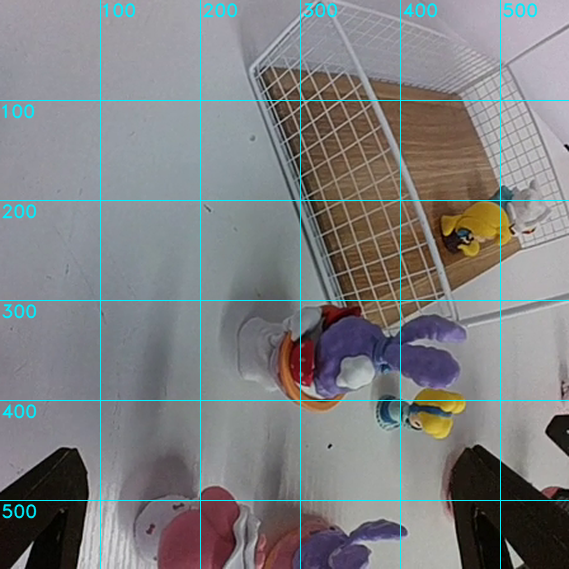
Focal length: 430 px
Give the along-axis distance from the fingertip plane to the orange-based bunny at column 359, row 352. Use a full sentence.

To be level with the orange-based bunny at column 359, row 352, the gripper must still advance 77 millimetres.

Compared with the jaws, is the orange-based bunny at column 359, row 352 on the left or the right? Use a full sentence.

Relative to the gripper, the orange-based bunny at column 359, row 352 is on the right.

